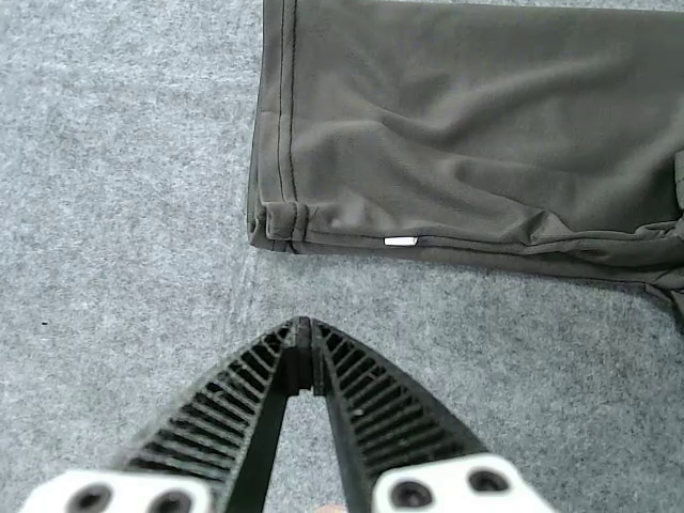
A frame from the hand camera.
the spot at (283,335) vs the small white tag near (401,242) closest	The spot at (283,335)
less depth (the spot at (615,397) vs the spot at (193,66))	The spot at (615,397)
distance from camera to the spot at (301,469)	236mm
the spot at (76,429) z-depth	254mm
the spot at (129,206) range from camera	275mm
